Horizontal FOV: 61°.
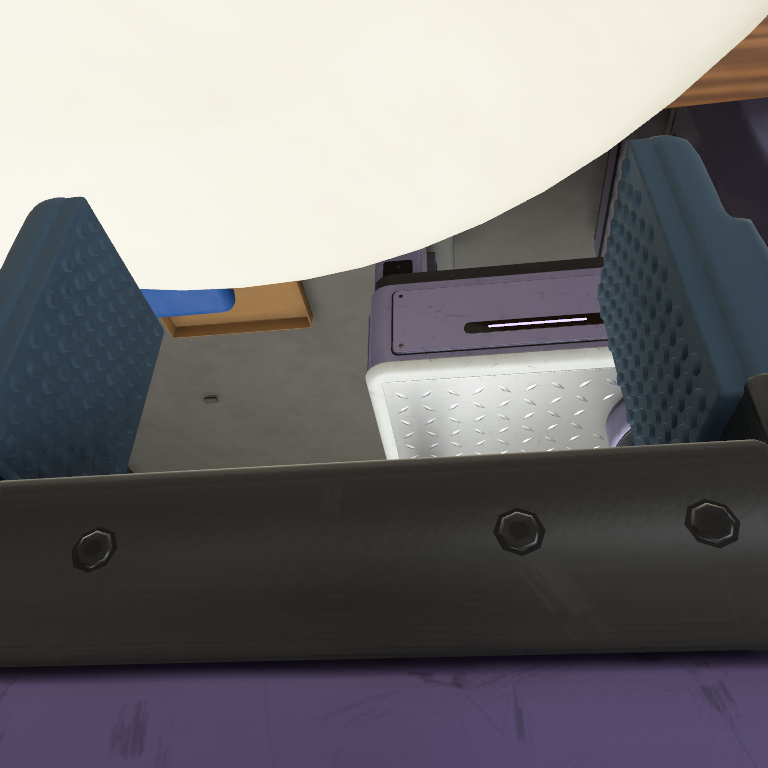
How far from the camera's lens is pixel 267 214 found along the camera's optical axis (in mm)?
406

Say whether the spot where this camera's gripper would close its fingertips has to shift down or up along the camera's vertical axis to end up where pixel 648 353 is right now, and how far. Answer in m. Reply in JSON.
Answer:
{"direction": "down", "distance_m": 0.022}

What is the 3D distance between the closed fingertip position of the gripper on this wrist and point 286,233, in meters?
0.309

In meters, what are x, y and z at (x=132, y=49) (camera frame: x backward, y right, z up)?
(-0.308, -0.118, 0.157)

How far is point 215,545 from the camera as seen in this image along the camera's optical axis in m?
0.066

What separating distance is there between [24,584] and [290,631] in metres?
0.029

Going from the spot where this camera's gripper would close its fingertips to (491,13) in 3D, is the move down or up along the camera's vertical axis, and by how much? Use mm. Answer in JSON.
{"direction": "up", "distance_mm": 143}

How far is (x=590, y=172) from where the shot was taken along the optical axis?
1.598m

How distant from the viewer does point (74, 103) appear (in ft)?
1.084

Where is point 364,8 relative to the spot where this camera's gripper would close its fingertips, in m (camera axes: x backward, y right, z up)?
(-0.163, -0.004, 0.141)

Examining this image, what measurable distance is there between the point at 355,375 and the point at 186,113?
1962mm

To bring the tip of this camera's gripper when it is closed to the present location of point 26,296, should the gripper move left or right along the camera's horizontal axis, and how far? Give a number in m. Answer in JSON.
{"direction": "left", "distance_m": 0.052}

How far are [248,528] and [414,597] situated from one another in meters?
0.018

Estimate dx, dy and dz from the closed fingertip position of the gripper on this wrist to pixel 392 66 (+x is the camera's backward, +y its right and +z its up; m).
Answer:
(-0.188, 0.009, 0.127)

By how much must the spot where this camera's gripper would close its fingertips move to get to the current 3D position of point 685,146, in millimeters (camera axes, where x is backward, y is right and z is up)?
(24, 53, 11)

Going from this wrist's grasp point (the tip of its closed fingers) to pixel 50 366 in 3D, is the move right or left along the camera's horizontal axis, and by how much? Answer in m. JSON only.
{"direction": "left", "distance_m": 0.049}

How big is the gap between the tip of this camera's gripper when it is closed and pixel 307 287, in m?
1.841

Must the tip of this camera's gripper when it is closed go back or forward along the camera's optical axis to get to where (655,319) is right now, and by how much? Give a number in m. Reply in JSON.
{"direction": "back", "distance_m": 0.030}

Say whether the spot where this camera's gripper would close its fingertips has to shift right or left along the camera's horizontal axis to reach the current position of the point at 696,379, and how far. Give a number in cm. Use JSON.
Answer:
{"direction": "right", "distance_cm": 4.5}

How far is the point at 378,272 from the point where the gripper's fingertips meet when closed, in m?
0.702
